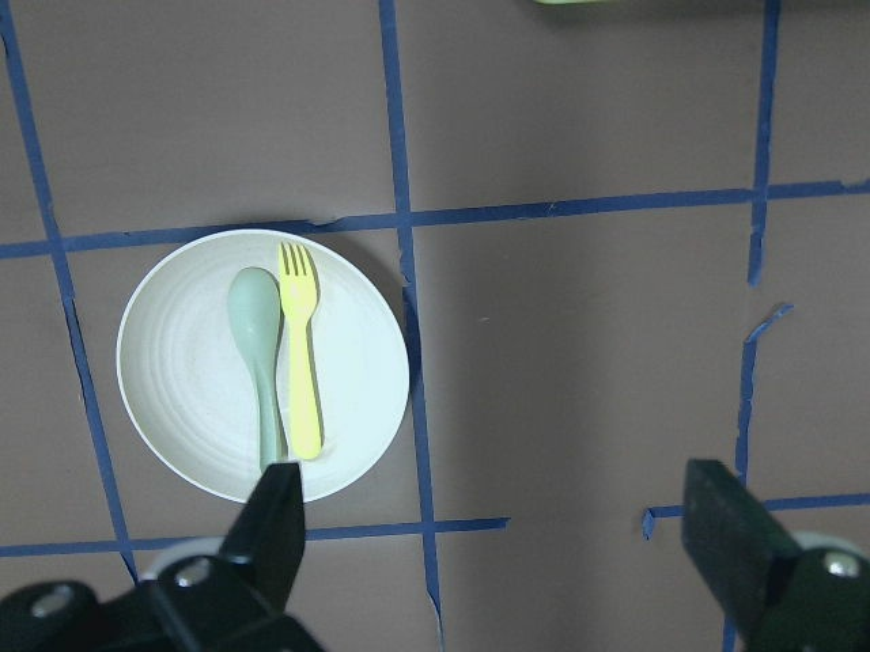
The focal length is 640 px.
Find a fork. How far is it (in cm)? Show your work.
Pixel: (297, 277)
Opposite edges: (296, 245), (309, 458)
Apparent span = sqrt((309 - 296)^2 + (458 - 245)^2) = 213 px
True span: about 15.5 cm
Distance = focal length * true span / apparent span = 640 * 15.5 / 213 = 46.6 cm
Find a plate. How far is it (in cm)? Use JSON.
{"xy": [182, 372], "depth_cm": 45.8}
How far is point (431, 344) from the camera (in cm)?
45.2
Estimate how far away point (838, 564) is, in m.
0.099
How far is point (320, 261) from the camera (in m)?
0.428
